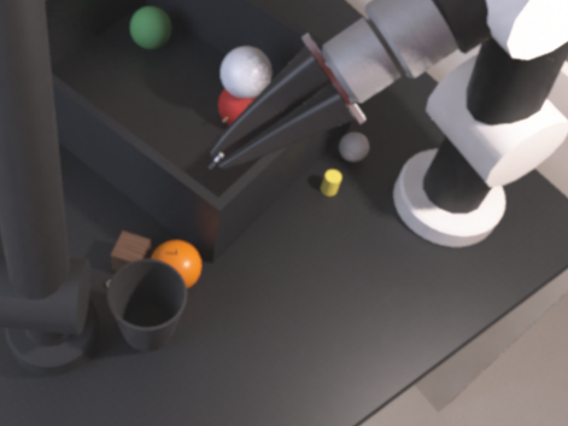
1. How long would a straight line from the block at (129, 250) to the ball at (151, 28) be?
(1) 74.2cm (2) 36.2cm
2
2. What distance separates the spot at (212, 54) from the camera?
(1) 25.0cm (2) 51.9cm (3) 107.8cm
3
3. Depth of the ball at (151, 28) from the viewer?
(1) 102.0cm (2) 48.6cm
1
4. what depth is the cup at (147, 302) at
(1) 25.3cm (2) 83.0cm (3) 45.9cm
2
